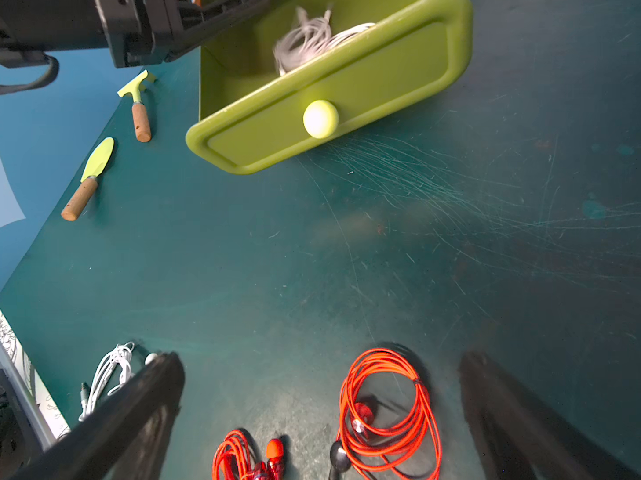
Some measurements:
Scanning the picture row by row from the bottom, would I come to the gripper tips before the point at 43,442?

no

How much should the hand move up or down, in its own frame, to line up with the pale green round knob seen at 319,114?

2 inches up

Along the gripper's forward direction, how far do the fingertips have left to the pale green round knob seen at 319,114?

6 inches

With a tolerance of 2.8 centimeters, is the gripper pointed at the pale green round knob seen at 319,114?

no

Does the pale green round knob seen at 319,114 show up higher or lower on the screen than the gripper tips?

higher

